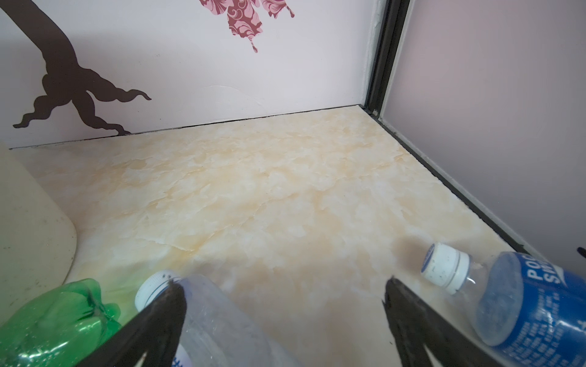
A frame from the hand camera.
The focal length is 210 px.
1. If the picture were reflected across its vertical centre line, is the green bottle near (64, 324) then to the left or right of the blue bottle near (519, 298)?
right
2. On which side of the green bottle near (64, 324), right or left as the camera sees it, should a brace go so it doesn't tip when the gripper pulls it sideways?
right
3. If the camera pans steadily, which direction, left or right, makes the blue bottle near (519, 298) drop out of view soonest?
left
